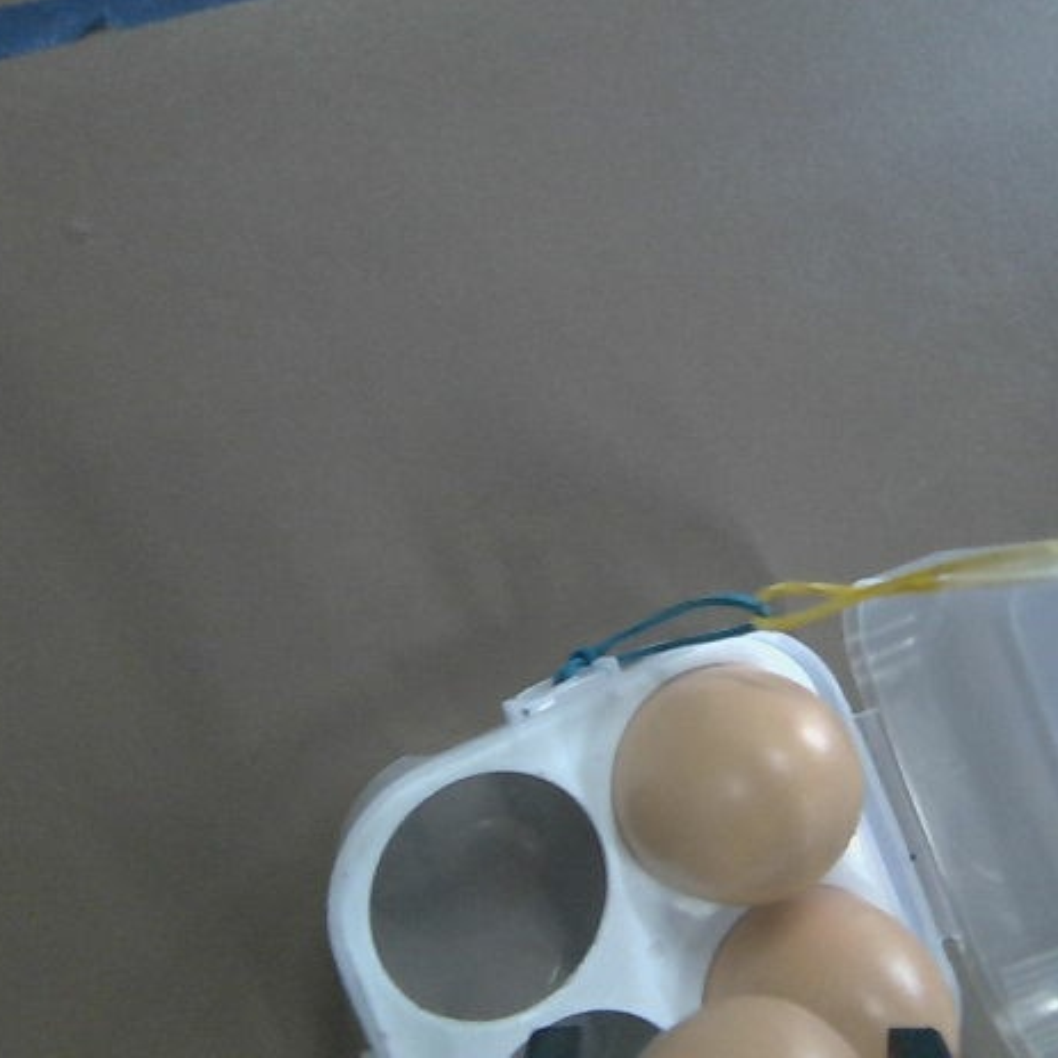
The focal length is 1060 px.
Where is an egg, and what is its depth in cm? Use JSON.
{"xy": [739, 773], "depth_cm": 17.5}
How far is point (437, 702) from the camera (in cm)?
21.0
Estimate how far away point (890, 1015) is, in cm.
17.5
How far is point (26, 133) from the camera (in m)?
0.198
